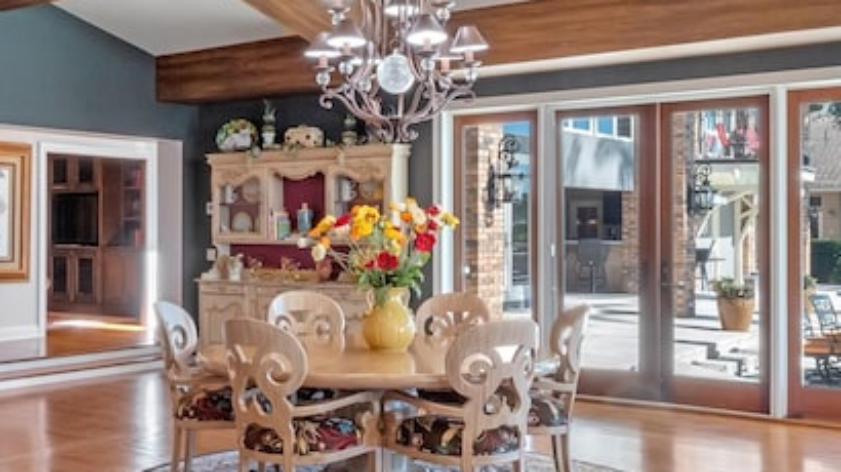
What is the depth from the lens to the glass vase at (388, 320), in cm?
454.3
